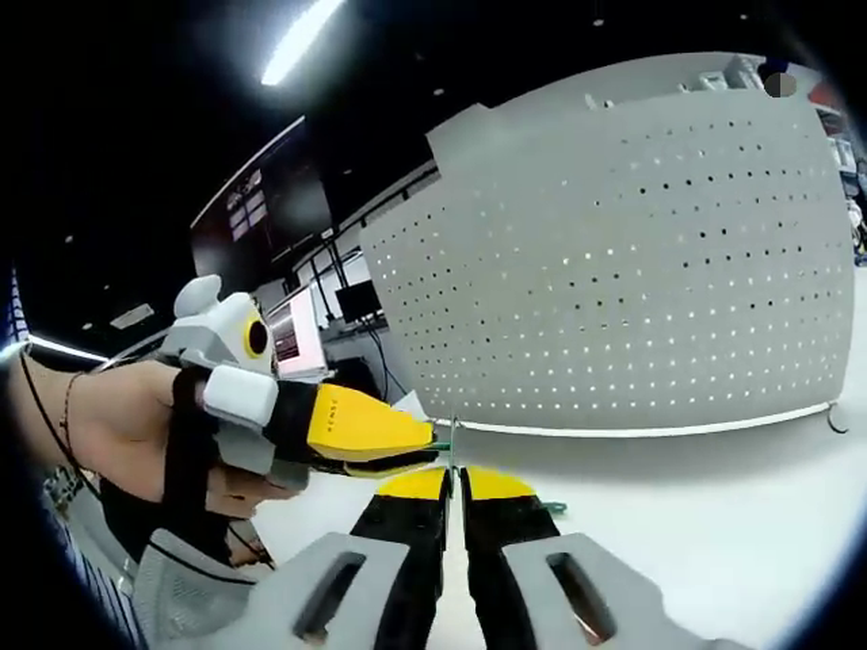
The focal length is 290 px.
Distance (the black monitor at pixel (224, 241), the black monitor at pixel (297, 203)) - 12.5 in.
